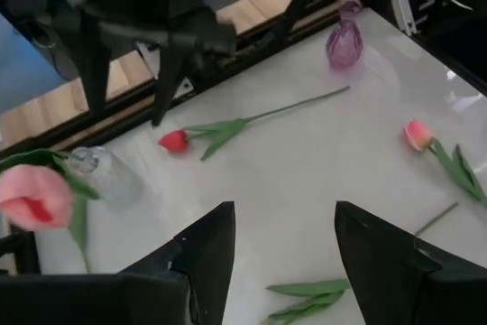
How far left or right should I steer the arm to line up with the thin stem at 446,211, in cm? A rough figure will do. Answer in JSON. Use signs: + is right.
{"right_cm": 24}
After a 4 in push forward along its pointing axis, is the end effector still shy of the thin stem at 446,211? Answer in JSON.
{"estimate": true}
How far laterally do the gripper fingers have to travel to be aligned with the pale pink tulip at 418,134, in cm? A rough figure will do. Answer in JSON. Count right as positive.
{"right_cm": 22}
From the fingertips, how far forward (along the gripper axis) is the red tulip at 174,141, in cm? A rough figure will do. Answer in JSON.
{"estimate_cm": 35}
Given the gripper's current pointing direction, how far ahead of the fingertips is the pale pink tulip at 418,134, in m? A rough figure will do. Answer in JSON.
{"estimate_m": 0.31}
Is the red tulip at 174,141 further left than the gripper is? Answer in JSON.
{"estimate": true}
